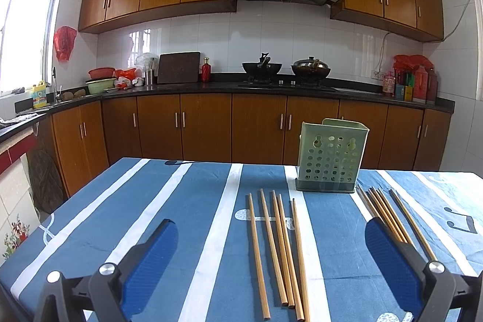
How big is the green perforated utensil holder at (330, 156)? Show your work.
Actual span ≈ 15.6 cm
Edge pixels: (328, 192), (336, 118)
Apparent span = √((336 − 328)² + (192 − 118)²) = 74 px
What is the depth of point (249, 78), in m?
1.75
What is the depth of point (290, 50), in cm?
190.0
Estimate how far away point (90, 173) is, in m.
1.34
